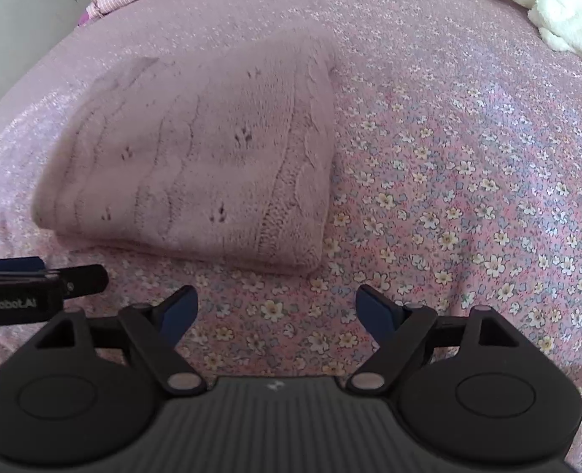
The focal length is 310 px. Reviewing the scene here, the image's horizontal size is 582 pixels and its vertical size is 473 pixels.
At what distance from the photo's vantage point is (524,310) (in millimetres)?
123

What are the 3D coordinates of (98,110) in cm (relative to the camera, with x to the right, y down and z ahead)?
(-14.4, -9.3, 19.0)

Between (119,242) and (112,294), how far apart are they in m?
0.03

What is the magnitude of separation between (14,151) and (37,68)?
0.58m

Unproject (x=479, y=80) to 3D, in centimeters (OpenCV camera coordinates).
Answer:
(16.9, -13.4, 21.5)

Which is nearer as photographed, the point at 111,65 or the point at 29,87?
the point at 111,65

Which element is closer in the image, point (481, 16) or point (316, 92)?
point (316, 92)

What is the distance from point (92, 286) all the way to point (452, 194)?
0.22 m

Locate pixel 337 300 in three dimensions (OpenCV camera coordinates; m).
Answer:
(0.022, 0.031, 0.148)

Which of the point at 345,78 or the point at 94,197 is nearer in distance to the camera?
the point at 94,197

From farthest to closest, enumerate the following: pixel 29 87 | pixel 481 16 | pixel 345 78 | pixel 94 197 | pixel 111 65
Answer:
pixel 29 87, pixel 111 65, pixel 481 16, pixel 345 78, pixel 94 197

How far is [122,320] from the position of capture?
0.07 meters

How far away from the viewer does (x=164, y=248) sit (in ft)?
0.50

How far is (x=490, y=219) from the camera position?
0.495 ft

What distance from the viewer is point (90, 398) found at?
0.04 meters

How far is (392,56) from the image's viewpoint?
0.25m

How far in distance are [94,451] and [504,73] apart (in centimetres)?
35.6

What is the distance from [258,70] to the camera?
0.556 feet

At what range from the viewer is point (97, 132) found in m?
0.18

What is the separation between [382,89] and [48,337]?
9.99 inches

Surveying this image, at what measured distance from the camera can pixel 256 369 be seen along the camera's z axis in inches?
5.36

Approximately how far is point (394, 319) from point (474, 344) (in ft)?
0.10

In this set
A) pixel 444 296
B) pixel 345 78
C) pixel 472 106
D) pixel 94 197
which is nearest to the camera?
pixel 444 296
